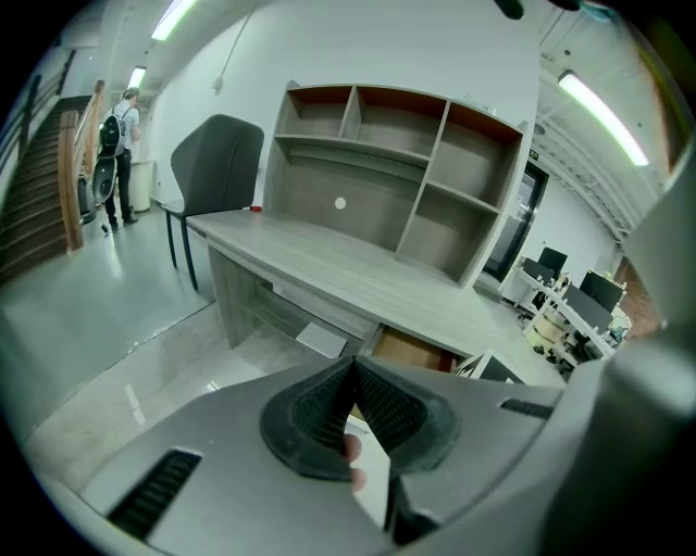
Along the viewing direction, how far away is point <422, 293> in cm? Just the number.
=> 37.8
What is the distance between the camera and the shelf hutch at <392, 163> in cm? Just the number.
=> 51.3
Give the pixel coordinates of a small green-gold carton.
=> No small green-gold carton visible.
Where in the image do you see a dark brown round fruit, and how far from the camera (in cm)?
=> Can't see any dark brown round fruit.
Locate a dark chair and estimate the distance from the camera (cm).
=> <218, 163>, 45.9 centimetres
